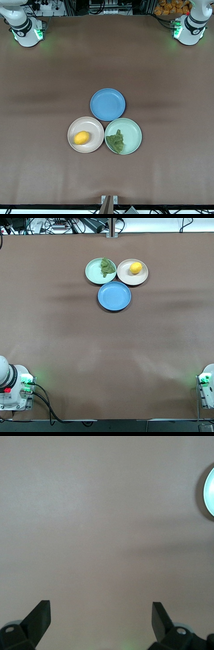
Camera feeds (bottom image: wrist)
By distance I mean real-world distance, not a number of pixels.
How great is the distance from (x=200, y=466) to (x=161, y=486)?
0.133 m

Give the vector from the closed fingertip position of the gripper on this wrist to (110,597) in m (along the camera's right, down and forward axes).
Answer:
(0.019, 0.131, 0.454)

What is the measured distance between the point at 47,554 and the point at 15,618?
283 mm

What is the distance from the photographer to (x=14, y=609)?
2.086 ft

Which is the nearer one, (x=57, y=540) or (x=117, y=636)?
(x=57, y=540)

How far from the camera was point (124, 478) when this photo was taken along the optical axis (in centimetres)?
53.8

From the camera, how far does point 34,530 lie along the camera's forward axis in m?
0.576

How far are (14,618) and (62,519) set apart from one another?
413 mm

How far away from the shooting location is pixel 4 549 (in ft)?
1.939

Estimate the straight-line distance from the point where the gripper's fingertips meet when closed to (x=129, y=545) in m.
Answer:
0.427

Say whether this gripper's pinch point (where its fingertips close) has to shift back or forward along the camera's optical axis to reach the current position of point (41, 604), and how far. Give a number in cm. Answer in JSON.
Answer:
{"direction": "back", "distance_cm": 2.4}

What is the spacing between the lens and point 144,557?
1.926 feet

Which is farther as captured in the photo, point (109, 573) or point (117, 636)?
point (117, 636)

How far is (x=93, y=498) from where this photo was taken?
0.552 meters

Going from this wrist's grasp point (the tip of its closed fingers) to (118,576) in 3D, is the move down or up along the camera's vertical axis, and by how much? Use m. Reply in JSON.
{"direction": "down", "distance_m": 0.054}

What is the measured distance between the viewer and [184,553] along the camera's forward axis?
22.91 inches

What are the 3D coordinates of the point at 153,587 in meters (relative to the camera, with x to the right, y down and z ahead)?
(0.164, 0.160, 0.608)

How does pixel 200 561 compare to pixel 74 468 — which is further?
pixel 200 561

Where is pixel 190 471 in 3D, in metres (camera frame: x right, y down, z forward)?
(0.261, -0.225, 0.530)

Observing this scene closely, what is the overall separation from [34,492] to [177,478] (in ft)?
1.490

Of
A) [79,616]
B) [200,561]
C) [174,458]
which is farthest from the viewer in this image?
[79,616]

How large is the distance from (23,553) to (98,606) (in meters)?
0.321

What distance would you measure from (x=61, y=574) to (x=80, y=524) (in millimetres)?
188

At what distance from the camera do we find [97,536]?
0.576 meters

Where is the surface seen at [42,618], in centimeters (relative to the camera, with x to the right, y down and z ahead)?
(-5.0, 5.8, 13.4)

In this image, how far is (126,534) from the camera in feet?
1.877

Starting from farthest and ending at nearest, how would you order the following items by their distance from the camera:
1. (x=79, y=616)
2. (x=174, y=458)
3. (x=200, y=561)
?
1. (x=79, y=616)
2. (x=200, y=561)
3. (x=174, y=458)
